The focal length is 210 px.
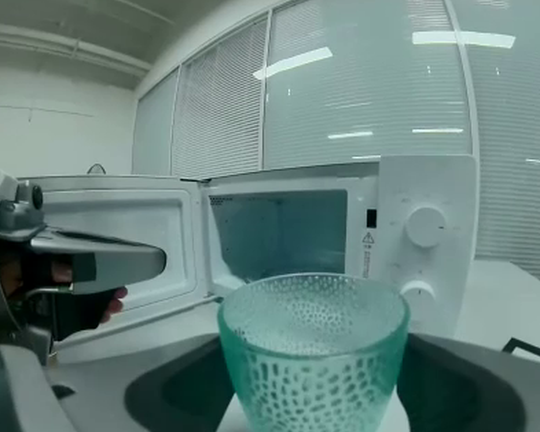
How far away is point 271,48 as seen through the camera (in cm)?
117.0

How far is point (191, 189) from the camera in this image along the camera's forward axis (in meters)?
0.39

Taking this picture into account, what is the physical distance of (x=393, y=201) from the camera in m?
0.18

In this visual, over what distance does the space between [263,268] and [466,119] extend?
0.97 metres

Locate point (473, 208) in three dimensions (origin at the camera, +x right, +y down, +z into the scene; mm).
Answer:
(179, -11, 132)

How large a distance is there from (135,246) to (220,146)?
1397 mm

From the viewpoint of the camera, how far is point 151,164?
2141 mm

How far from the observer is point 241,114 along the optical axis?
1.32 metres

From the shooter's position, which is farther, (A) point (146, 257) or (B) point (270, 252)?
(B) point (270, 252)

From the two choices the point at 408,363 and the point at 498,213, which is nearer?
the point at 408,363

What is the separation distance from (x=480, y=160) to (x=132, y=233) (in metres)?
1.10

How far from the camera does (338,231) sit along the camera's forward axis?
52.4 cm

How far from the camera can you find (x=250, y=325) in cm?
8.7

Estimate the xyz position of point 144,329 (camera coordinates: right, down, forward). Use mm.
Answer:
(-220, 184, 310)

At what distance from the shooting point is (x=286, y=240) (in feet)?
2.00

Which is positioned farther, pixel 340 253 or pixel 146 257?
pixel 340 253

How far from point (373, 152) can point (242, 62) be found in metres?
1.14

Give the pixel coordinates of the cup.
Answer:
[311, 369]
